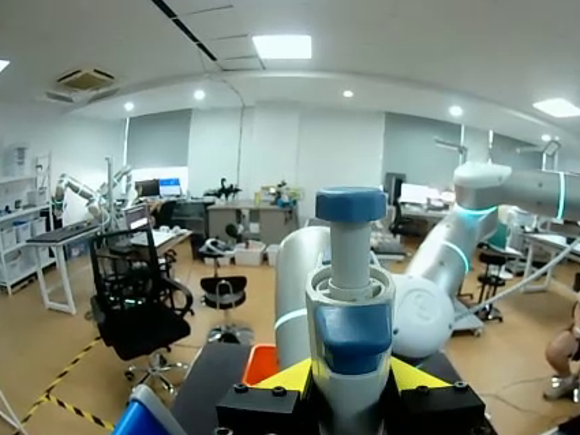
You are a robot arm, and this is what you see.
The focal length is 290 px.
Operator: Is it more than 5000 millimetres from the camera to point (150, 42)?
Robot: no
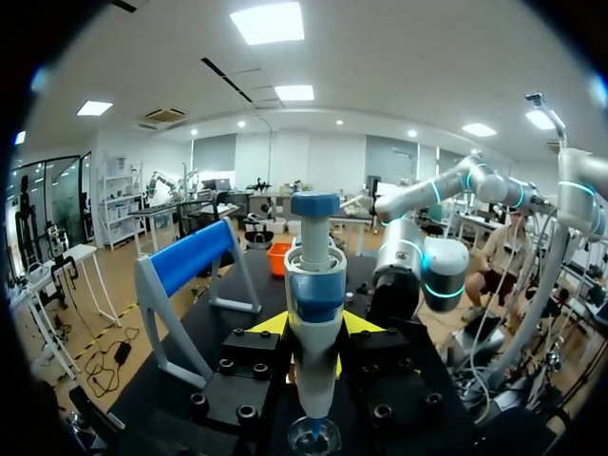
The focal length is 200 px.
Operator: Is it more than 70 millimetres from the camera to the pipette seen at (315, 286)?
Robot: yes
